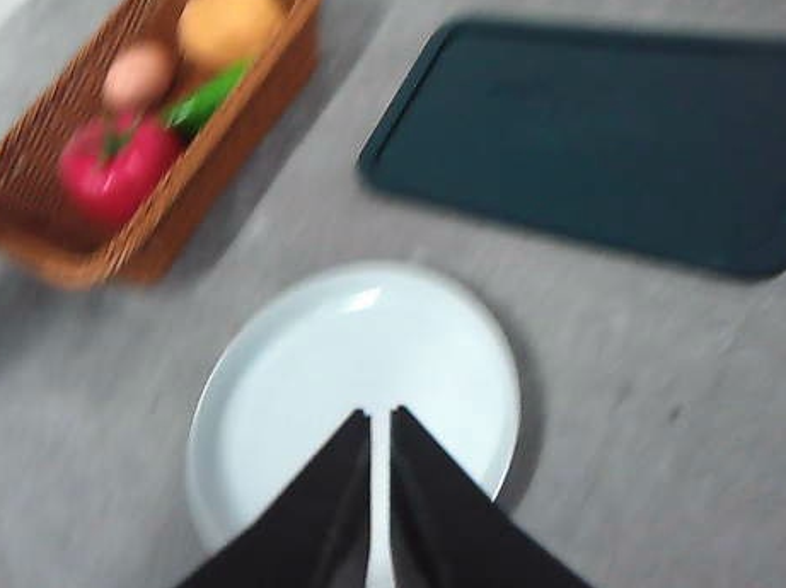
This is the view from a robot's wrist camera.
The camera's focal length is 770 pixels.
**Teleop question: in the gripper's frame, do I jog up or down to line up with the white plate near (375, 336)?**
down

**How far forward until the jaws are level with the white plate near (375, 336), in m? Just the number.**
0.288

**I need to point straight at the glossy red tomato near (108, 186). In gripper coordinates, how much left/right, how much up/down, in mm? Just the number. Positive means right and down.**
-179, 75

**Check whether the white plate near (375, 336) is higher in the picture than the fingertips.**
yes

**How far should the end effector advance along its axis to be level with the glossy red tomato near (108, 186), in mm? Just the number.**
389

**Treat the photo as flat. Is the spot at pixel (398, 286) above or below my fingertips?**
above

